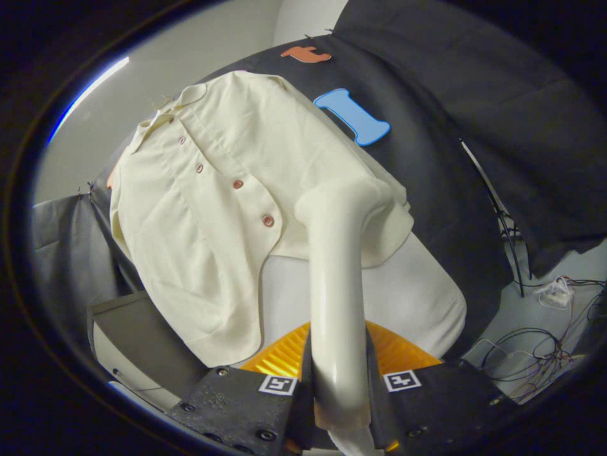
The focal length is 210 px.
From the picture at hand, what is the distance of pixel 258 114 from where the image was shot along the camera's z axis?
282 mm

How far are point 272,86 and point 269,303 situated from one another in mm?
391

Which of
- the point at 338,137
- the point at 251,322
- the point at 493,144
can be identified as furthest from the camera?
the point at 493,144

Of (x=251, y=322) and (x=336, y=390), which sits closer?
(x=336, y=390)

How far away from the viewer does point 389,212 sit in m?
0.220

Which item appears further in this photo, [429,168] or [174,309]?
[429,168]

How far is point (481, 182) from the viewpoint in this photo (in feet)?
1.902

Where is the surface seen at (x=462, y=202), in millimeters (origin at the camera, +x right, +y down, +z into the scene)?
(539, -108, 557)

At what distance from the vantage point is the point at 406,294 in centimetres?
20.1

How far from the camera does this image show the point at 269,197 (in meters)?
0.247

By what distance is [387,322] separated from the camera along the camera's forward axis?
0.653 feet

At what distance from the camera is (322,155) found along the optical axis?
9.75 inches

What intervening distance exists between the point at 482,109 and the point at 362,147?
1.683 ft

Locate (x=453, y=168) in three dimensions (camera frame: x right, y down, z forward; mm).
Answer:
(501, -249, 551)

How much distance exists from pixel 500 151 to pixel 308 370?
89.5cm

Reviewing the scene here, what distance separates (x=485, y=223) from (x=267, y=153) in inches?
32.04

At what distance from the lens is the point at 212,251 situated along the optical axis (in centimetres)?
25.0
